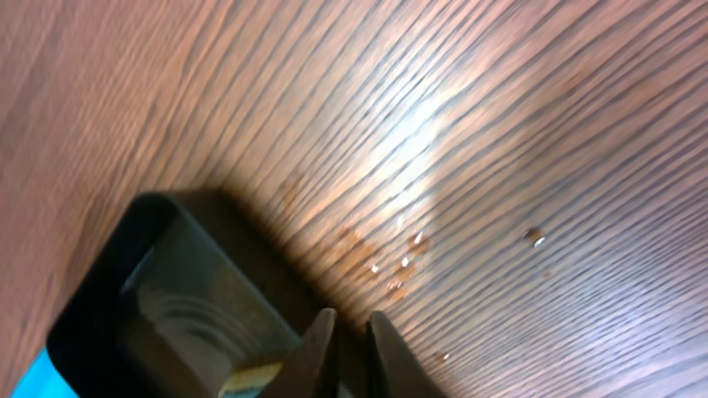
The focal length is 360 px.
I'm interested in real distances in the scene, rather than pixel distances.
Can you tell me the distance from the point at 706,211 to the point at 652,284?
37mm

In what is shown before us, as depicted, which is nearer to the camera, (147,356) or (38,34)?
(38,34)

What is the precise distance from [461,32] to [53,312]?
1.264ft

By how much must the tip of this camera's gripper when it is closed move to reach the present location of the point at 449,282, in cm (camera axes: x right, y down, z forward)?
(5.2, 1.0, 9.3)

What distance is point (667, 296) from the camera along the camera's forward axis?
0.158 metres

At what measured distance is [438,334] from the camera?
0.647ft

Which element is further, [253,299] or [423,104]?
[253,299]

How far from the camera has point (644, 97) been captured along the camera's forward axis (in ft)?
0.472

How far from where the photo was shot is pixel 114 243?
20.7 centimetres

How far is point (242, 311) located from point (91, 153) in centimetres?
15.5

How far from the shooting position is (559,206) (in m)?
0.163

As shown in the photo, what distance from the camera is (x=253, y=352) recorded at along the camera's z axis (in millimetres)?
240

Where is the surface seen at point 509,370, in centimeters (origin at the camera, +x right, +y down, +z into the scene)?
(8.4, 9.2, 18.9)

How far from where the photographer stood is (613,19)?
14.1 cm

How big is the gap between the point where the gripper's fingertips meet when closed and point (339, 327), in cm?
12.7

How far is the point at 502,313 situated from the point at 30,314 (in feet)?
1.301

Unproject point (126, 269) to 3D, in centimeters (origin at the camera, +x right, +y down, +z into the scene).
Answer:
(-15.4, 4.9, 24.5)

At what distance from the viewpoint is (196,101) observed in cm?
21.3

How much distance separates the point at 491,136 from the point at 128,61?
218mm

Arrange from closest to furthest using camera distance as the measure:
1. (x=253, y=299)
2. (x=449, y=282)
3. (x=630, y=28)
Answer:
(x=630, y=28), (x=449, y=282), (x=253, y=299)

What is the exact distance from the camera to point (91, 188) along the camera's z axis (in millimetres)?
259

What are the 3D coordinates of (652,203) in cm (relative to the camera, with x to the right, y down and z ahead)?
(12.8, 0.3, 15.1)

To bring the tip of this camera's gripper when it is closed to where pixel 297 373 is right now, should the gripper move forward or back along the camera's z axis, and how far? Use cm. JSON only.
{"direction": "back", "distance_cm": 3.3}

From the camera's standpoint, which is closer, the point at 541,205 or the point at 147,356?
the point at 541,205

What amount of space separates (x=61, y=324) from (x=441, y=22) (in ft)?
0.981

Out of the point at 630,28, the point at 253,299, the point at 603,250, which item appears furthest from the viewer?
the point at 253,299

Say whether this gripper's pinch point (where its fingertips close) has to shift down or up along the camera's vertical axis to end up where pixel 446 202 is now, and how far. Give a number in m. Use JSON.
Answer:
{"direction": "up", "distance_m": 0.032}
